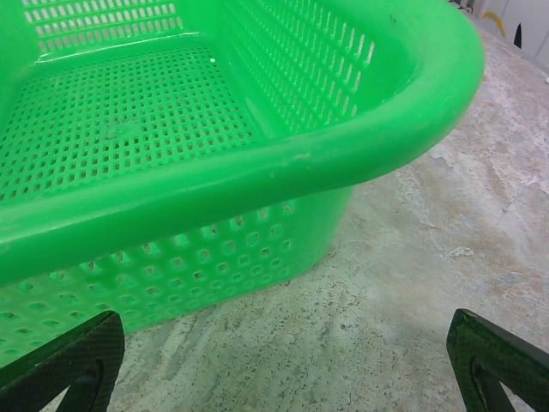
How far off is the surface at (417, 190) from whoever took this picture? roughly 18 centimeters
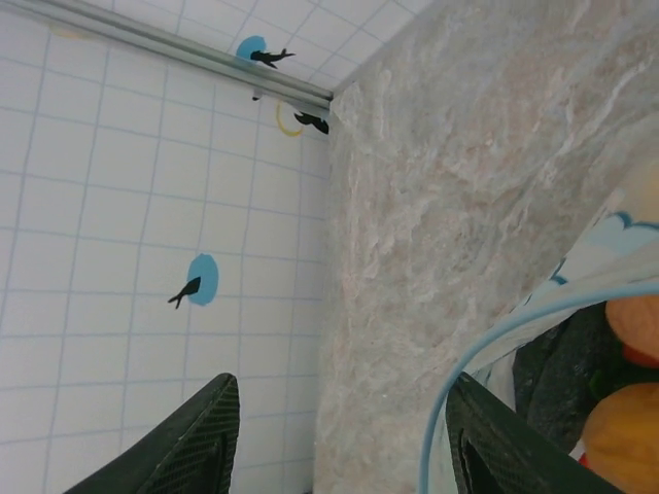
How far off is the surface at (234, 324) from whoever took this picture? roughly 67 centimeters
